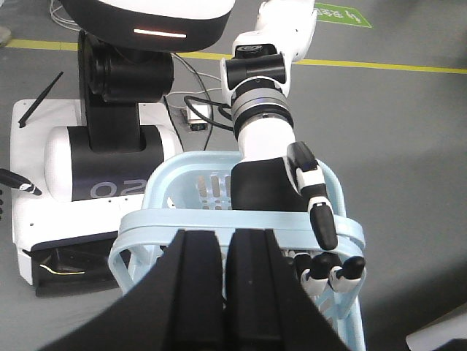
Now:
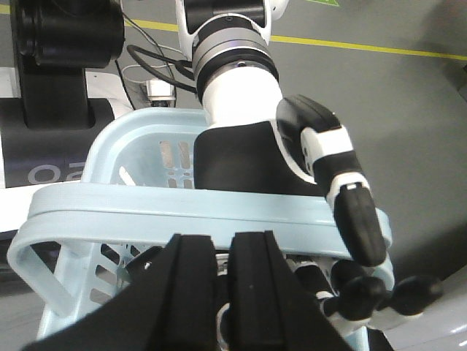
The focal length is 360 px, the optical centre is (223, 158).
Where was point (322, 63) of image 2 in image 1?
[355, 84]
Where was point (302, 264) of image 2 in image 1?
[299, 253]
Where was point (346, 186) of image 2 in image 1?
[316, 204]
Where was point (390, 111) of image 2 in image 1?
[425, 130]
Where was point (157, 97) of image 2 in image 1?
[195, 120]
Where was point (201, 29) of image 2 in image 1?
[238, 87]
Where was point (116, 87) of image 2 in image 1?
[162, 114]
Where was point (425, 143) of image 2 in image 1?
[463, 163]
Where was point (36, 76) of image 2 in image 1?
[99, 108]
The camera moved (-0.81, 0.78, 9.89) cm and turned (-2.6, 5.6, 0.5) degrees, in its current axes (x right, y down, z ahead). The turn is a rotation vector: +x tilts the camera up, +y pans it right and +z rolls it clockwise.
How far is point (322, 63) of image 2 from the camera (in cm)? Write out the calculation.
Same point in image 1: (355, 84)
Lens distortion: small
With the camera's turn undone = (355, 84) rotated by (2.6, -5.6, -0.5) degrees = (317, 68)
Shift in x = 317 - 322 = -5 px, too small to triangulate
Depth ≈ 220.4 cm
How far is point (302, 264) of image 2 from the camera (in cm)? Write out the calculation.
Same point in image 1: (299, 253)
Lens distortion: small
With the camera's turn undone = (299, 253) rotated by (2.6, -5.6, -0.5) degrees = (263, 234)
Shift in x = 263 - 302 = -39 px
Pixels from centre = 263 - 223 = 40 px
Depth = (focal length · move right - pixels from centre · move ahead) / shift = (360 · (-0.81) - 40 · 9.89) / (-39) = (-291.6 - 395.6) / (-39) = -687.2 / (-39) = 17.6 cm
